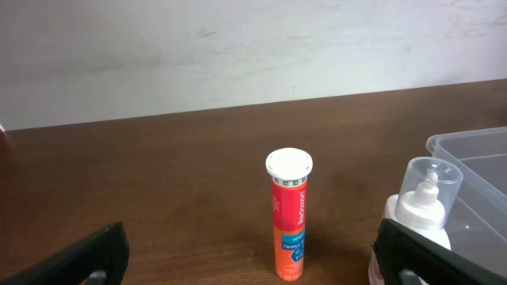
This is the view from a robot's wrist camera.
To get the white bottle at (417, 208) out of the picture by the longest sideways route, do I slide it right or left?
Answer: left
Would a small rightward step of the gripper, as seen by the wrist camera, shrink its side-to-side gap to the white bottle at (417, 208)?
Answer: yes
